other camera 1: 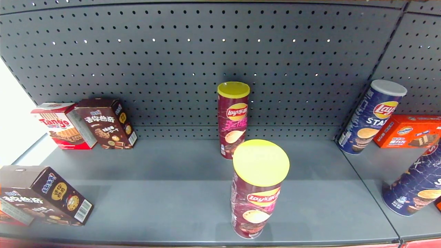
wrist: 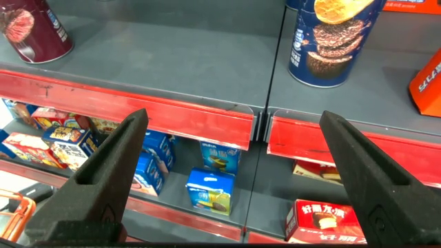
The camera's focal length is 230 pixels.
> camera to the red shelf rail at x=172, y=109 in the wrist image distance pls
I'd say 246 mm.
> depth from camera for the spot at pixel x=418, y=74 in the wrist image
The spot at pixel x=418, y=74 in the wrist image sits about 210 mm away.
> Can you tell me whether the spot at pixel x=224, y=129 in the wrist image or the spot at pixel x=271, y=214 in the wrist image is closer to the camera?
The closer one is the spot at pixel x=224, y=129 in the wrist image.
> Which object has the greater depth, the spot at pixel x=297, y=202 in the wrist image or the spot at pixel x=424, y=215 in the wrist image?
The spot at pixel x=297, y=202 in the wrist image lies farther out.
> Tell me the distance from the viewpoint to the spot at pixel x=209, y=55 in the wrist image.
287 mm, roughly.
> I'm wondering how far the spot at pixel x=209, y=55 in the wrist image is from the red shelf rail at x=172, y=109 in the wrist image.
They're about 91 mm apart.
